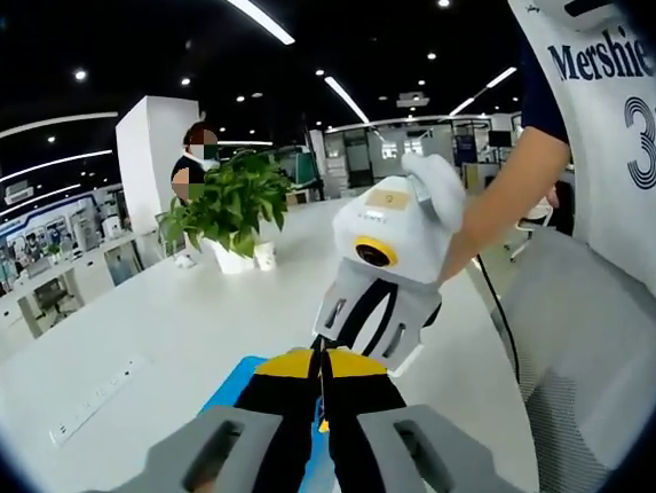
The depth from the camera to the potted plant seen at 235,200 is 0.540 m.
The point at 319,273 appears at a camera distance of 0.607 m.
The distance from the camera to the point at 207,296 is 0.557 m.
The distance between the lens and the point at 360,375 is 0.085 m.
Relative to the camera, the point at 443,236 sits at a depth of 0.141 m.
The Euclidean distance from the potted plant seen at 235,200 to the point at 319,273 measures 0.277 m.
